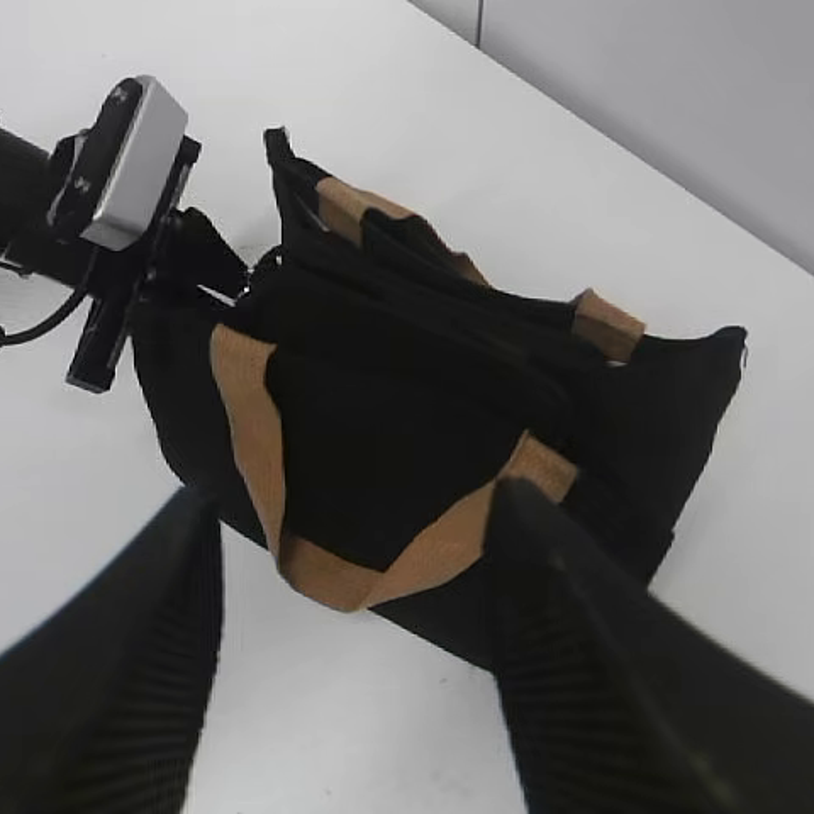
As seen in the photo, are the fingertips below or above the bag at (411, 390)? below
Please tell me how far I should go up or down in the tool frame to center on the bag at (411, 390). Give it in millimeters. down by 67 mm
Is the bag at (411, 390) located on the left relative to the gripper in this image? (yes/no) no
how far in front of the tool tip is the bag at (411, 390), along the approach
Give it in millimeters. ~195 mm
